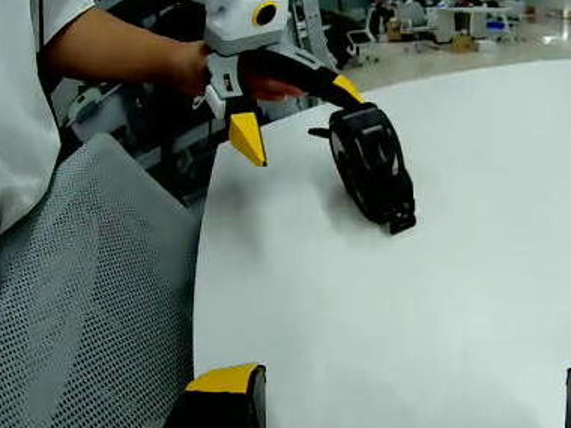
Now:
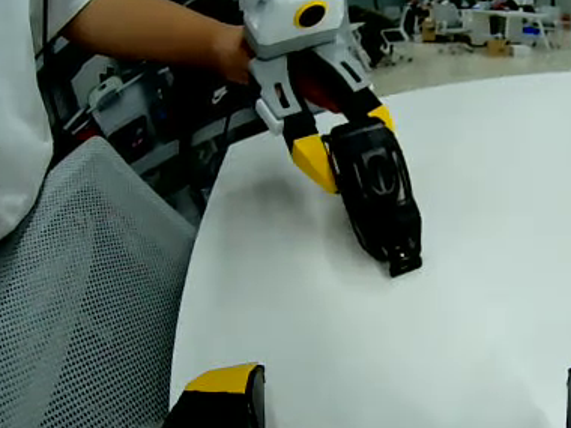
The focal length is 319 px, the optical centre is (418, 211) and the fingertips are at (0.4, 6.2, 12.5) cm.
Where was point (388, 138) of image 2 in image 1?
[382, 118]
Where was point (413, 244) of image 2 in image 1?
[408, 205]
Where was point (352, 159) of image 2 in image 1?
[353, 136]
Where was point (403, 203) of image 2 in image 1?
[397, 172]
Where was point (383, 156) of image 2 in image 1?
[381, 132]
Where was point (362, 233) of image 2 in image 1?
[363, 199]
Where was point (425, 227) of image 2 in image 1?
[416, 193]
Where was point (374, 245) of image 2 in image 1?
[375, 209]
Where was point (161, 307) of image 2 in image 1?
[171, 296]
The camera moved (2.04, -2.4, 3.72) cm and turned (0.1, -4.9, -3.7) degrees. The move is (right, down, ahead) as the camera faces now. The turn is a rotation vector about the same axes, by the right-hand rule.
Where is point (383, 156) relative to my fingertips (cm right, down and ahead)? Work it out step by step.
In image 1: (381, 132)
Lens distortion: small
With the camera's turn undone = (381, 132) rotated by (-0.1, 4.9, 3.7) degrees = (414, 132)
Disparity in x = 414 - 383 = 31 px
Pixels from centre = 414 - 418 = -4 px
Depth = (focal length × move right - pixels from centre × move ahead) / disparity = (319 × 2.04 - (-4) × 3.72) / 31 = (650.76 - (-14.88)) / 31 = 665.64 / 31 = 21.5 cm
Right of the camera = (x - centre x) × depth / focal length = (383 - 418) × 21.5 / 319 = -2.4 cm
Down from the camera = (y - centre y) × depth / focal length = (156 - 211) × 21.5 / 319 = -3.7 cm
From the fingertips = (right, down, depth) - fingertips = (-2.4, -3.7, 21.5) - (0.4, 6.2, 12.5) = (-2.8, -9.9, 9.0) cm
Is that point where the fingertips would close? no
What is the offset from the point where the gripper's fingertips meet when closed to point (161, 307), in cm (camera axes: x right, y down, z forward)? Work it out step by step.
In image 1: (171, 296)
Lens distortion: too large to triangulate
Depth ≈ 21.0 cm
Right of the camera ≈ -23.2 cm
Down from the camera ≈ 8.6 cm
From the fingertips = (right, down, depth) - fingertips = (-23.2, 8.6, 21.0) - (0.4, 6.2, 12.5) = (-23.6, 2.4, 8.5) cm
Is that point where the fingertips would close? no
